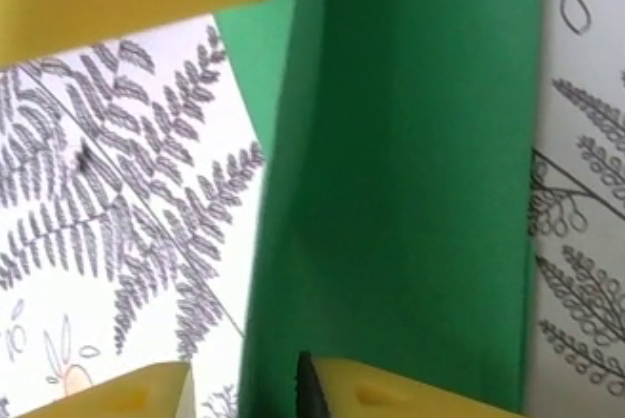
For the tool tip to get to the green paper seen at (x=395, y=270), move it 2.0 centimetres to the right, 0.8 centimetres up and 1.4 centimetres forward.
